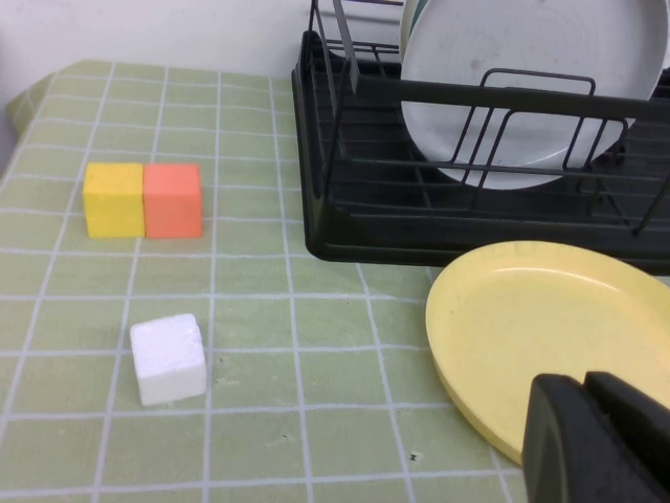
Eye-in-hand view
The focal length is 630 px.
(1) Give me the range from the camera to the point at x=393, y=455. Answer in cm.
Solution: 34.2 cm.
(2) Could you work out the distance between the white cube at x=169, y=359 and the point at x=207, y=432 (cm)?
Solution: 4.4 cm.
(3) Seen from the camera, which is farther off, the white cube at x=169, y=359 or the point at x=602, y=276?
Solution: The point at x=602, y=276.
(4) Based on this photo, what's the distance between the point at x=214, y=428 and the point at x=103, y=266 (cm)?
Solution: 15.3 cm.
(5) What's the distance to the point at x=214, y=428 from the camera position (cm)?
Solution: 34.3 cm.
